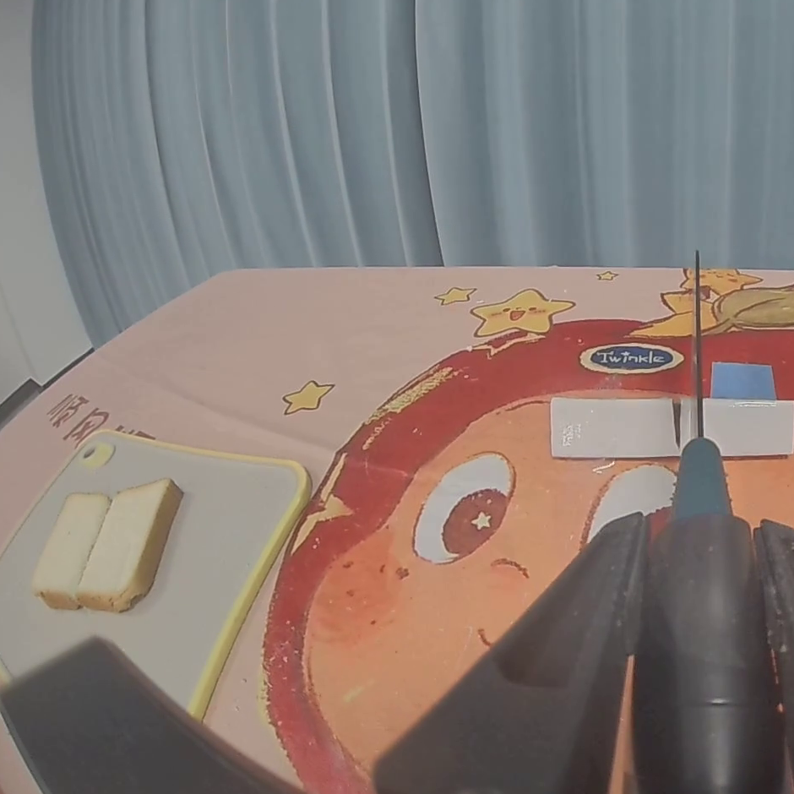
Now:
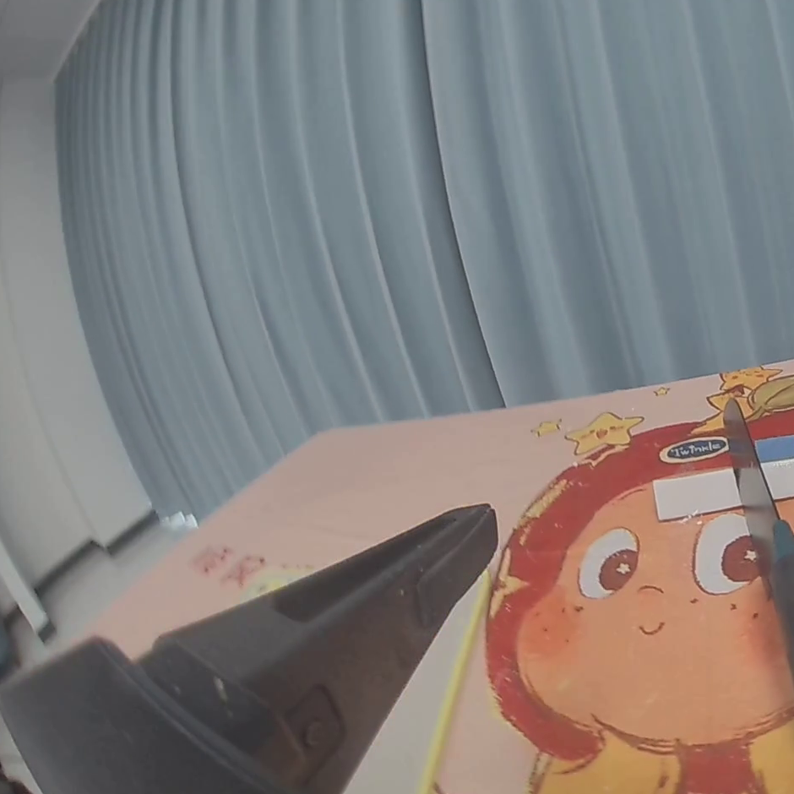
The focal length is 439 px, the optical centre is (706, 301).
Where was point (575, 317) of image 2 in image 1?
[537, 184]
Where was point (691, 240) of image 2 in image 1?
[683, 121]
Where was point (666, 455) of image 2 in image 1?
[589, 359]
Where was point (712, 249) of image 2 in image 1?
[705, 136]
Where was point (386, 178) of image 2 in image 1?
[354, 0]
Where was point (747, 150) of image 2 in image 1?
[770, 33]
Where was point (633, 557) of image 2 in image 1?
[501, 505]
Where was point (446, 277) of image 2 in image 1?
[401, 118]
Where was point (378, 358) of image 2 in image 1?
[319, 203]
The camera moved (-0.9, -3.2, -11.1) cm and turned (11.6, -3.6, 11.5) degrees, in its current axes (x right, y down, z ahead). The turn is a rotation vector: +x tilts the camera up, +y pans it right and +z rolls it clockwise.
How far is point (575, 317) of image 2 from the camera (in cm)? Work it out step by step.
Match in image 1: (537, 184)
Lens distortion: too large to triangulate
Estimated depth: about 101.1 cm
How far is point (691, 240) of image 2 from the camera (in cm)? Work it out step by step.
Match in image 1: (683, 121)
Lens distortion: too large to triangulate
Estimated depth: about 98.2 cm
